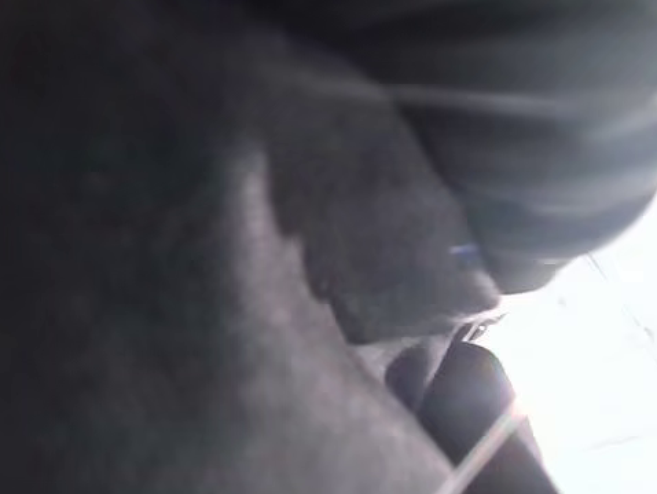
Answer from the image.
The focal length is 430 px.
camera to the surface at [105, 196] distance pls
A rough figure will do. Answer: Close to 83 mm.
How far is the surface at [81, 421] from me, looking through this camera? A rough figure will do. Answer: Roughly 70 mm.
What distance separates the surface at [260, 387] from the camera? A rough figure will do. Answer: It's about 83 mm away.
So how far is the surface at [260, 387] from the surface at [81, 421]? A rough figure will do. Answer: 32 mm or so.
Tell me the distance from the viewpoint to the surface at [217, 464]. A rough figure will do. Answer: Roughly 74 mm from the viewpoint.
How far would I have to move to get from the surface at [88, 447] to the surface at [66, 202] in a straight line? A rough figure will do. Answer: approx 45 mm
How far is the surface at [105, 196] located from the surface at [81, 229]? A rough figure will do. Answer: Roughly 8 mm.
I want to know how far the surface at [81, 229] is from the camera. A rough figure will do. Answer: The camera is 81 mm from the surface at [81, 229].
